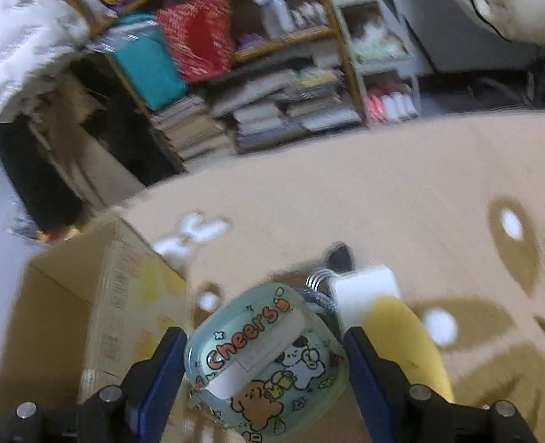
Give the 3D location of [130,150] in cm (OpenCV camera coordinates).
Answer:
(-52.8, -27.7, 105.3)

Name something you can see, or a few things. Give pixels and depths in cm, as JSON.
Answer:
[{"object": "white plug adapter", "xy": [365, 291], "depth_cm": 21.2}]

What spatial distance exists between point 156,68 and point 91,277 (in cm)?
75.5

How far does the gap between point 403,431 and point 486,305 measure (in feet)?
0.58

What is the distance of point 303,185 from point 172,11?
69.3cm

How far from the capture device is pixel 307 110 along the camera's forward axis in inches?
39.71

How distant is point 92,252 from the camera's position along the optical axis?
248 mm

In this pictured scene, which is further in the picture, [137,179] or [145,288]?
[137,179]

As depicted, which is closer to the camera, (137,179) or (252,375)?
(252,375)

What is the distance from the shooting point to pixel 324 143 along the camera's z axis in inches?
15.21

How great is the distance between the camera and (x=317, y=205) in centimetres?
31.3

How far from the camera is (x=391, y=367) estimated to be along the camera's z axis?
0.275 feet

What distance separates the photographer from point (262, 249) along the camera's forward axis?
295 mm

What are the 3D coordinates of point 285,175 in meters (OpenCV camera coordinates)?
(0.016, -0.055, 0.365)

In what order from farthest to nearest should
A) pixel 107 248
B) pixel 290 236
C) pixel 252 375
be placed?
pixel 290 236 → pixel 107 248 → pixel 252 375

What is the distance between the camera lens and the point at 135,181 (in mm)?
1030

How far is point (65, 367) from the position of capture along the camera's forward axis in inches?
9.40

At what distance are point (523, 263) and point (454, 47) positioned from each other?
1210mm
